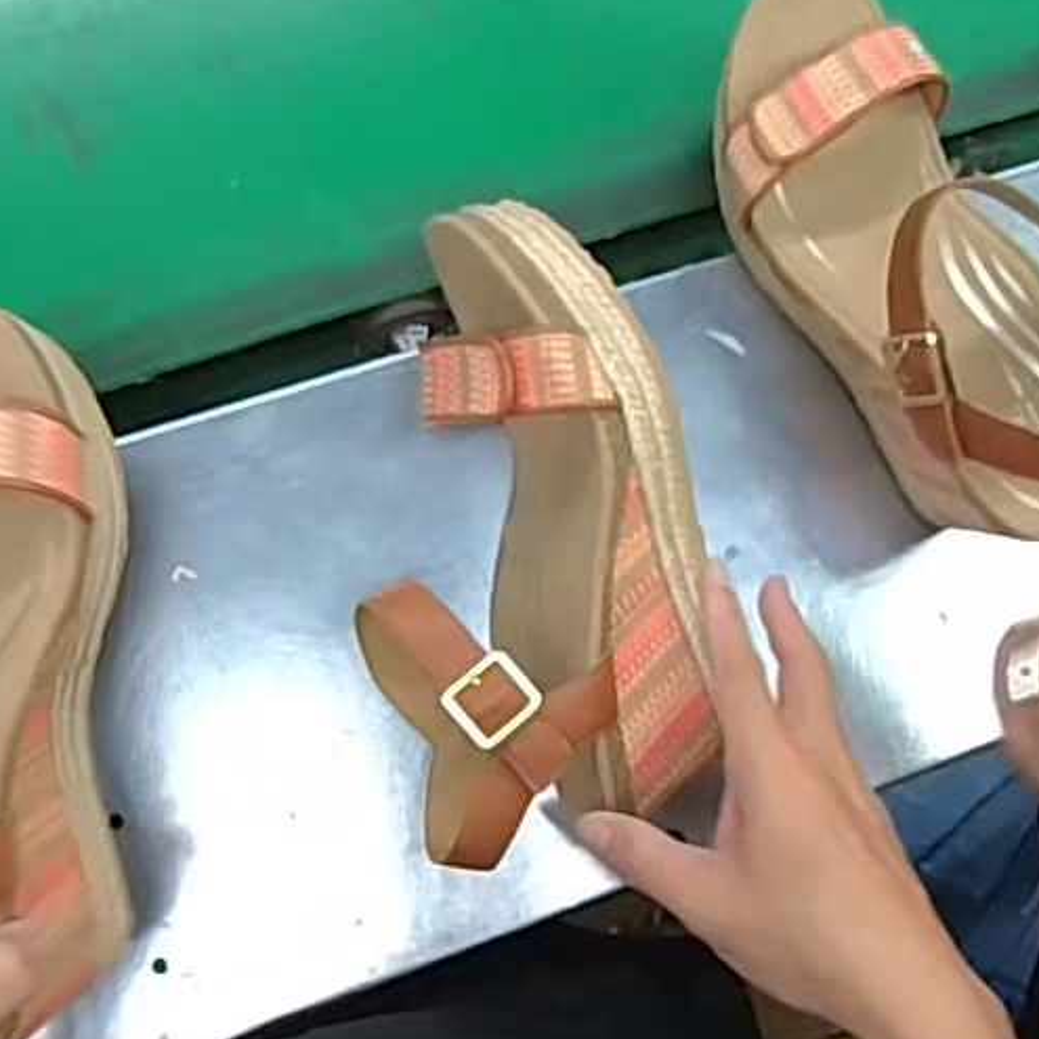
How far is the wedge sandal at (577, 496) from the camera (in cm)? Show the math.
Opposite edges: (455, 210), (497, 866)
Physical size ≈ 25.4 cm
Size in pixels = √((497 - 455)² + (866 - 210)²) = 657 px
Focal length ≈ 1180 px
Distance from the camera = focal length · physical size / size in pixels = 1180 · 25.4 / 657 = 45.6 cm
